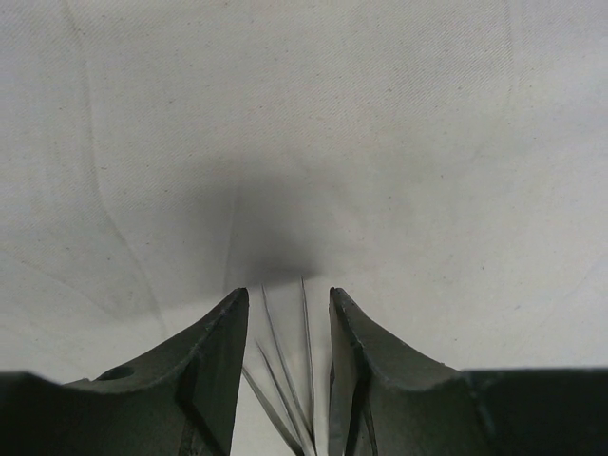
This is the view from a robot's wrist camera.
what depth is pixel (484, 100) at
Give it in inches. around 5.5 in
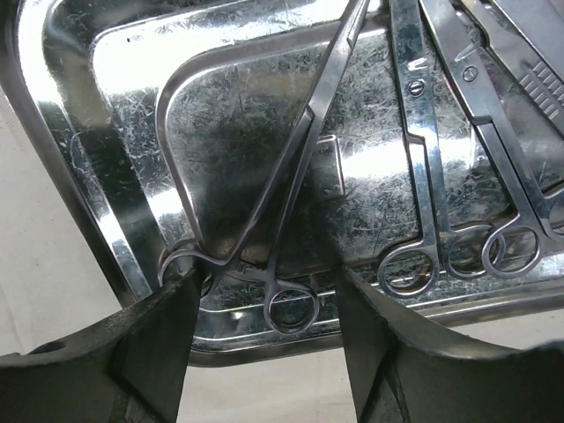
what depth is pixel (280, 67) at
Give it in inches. around 4.5 in
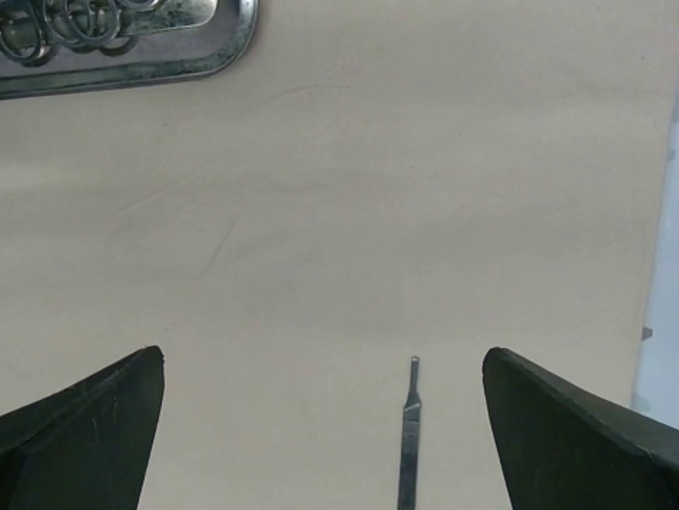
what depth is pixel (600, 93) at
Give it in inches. around 9.6 in
